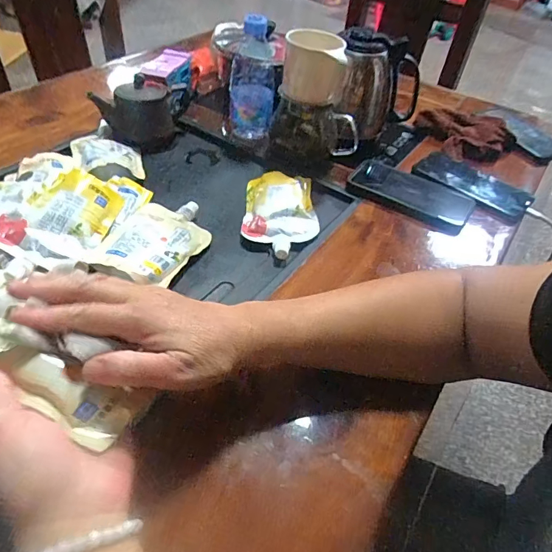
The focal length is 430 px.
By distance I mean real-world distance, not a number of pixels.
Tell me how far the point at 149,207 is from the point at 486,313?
0.372 meters

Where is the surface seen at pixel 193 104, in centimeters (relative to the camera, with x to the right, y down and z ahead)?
(-13.9, -28.9, 72.8)

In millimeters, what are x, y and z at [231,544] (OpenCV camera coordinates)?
(-30, 180, 288)

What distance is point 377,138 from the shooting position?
695mm

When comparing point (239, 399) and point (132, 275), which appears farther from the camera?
point (132, 275)

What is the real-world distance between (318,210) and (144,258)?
9.23 inches

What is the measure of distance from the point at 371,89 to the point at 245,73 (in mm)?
214

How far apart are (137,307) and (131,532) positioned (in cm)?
13.2

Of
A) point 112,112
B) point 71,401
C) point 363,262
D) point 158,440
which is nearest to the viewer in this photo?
point 71,401

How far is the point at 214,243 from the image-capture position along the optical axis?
509 millimetres

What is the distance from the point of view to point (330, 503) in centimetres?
31.0

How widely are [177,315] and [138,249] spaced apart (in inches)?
6.95

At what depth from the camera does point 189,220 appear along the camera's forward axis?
1.683ft

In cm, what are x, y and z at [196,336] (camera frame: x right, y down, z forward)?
(-5.3, 4.1, 29.0)

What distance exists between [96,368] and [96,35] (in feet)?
4.405

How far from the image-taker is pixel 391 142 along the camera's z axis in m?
0.704

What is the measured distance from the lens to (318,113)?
59.5cm

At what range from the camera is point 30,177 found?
1.708 ft

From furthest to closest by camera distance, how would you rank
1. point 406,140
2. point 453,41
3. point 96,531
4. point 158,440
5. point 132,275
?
point 453,41 > point 406,140 > point 132,275 > point 158,440 > point 96,531

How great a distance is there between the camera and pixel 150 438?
314mm

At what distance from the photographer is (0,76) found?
119.4cm

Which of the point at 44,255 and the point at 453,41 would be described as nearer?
the point at 44,255

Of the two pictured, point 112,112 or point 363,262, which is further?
point 112,112
